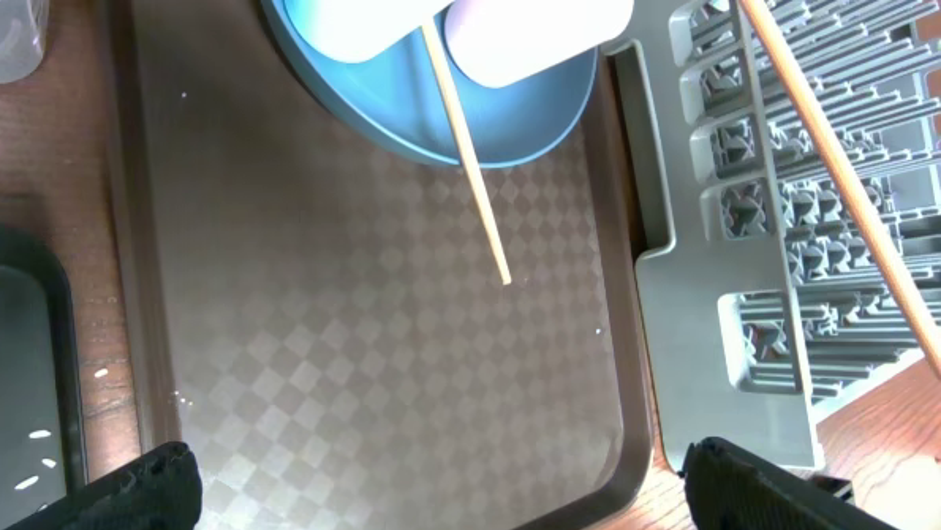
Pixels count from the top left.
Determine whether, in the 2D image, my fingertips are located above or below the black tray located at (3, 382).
below
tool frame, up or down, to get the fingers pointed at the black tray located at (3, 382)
down
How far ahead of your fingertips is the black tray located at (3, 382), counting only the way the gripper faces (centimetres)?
8.0
